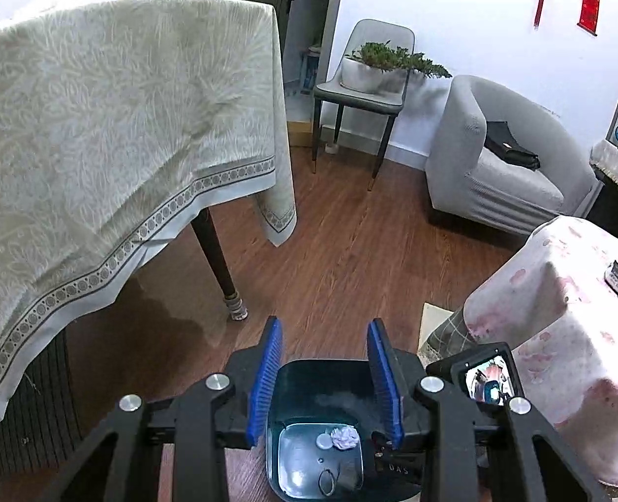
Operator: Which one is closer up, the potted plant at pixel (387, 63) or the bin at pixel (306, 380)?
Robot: It's the bin.
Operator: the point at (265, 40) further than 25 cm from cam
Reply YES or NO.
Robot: YES
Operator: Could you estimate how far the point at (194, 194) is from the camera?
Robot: I'd estimate 37.8 cm.
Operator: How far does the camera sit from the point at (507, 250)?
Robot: Estimated at 120.1 cm.
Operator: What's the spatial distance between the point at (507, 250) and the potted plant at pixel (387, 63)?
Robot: Around 100.9 cm, point to point.
